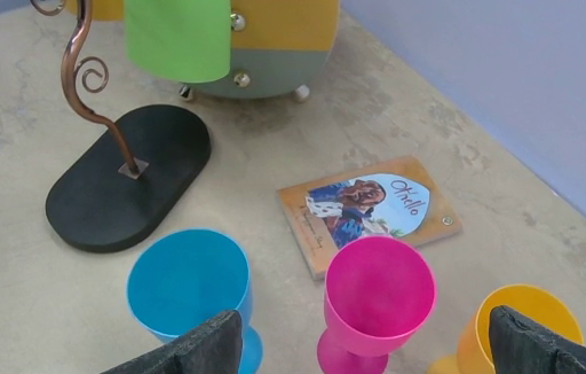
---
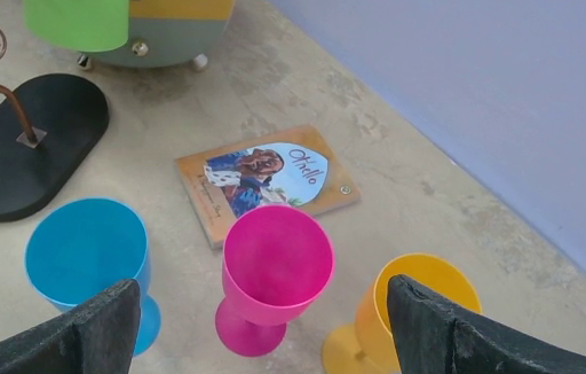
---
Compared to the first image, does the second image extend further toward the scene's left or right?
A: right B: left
A: right
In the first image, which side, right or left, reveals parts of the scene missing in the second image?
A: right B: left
B: left
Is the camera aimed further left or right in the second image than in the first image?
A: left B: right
B: right
